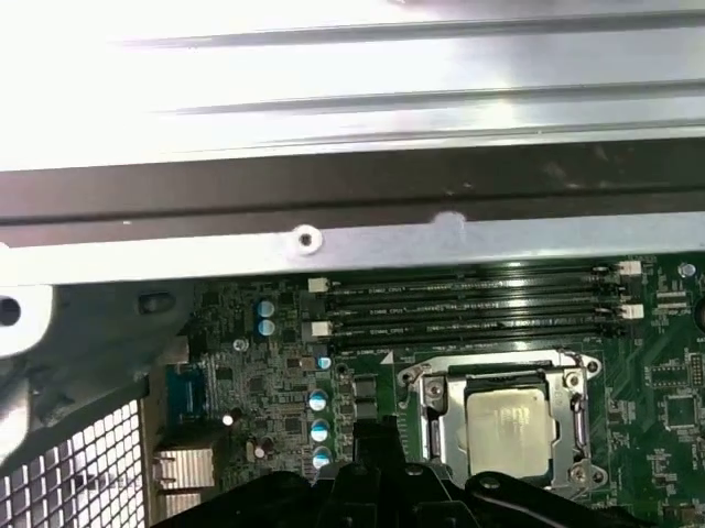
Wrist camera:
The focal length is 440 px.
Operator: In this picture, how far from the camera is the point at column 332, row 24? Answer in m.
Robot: It's 0.242m away.
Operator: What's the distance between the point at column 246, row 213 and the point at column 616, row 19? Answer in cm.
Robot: Somewhere around 27.5cm.
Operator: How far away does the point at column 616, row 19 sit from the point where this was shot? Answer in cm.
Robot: Depth: 24.4cm.
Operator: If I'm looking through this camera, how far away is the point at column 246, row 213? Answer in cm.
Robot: It's about 6.9cm away.
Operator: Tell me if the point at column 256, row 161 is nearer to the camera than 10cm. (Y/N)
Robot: Y
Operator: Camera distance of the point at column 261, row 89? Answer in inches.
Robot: 9.6in from the camera.
